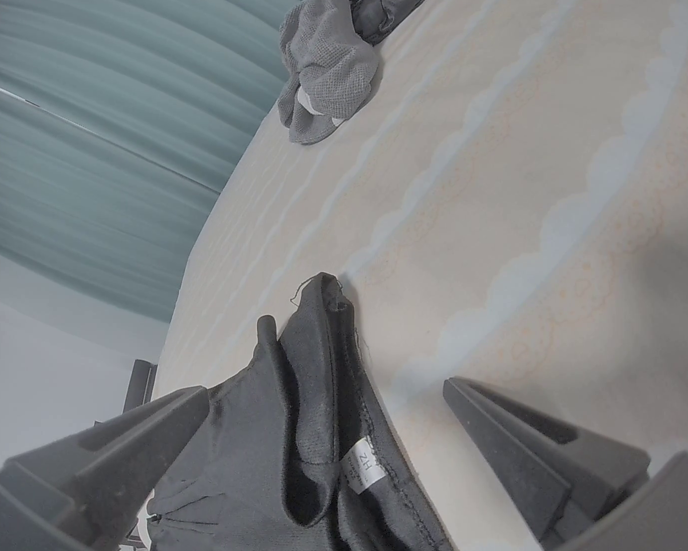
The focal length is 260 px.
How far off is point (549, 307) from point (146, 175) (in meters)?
1.896

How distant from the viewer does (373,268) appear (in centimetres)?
14.8

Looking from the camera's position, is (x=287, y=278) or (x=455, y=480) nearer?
(x=455, y=480)

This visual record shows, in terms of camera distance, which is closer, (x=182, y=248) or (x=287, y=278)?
(x=287, y=278)

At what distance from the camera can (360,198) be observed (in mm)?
181

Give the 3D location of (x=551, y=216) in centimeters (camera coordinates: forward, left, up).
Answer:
(8.1, -7.8, 2.1)

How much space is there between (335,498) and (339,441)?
0.087 feet

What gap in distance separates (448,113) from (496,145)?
0.048 m

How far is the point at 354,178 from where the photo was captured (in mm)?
196

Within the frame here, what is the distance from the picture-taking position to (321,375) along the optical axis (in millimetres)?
123

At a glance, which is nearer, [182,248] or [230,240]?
[230,240]

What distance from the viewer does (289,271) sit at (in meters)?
0.227

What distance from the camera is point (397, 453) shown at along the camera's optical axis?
0.315 feet

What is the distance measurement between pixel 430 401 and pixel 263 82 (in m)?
1.553

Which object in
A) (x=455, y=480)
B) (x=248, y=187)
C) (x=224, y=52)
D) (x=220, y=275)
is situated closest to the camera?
(x=455, y=480)

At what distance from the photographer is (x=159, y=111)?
3.471ft

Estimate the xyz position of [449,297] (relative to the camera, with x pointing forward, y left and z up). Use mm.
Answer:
(106, -45, -10)

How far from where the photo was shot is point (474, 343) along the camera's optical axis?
0.300 feet

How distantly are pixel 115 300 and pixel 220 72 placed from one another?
87.02 inches

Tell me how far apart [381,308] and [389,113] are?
16.0cm

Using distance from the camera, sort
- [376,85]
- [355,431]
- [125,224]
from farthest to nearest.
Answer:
[125,224] > [376,85] > [355,431]

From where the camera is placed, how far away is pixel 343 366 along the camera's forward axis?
0.126 m

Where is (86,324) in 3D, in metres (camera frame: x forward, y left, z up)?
(1.631, 2.281, -0.482)
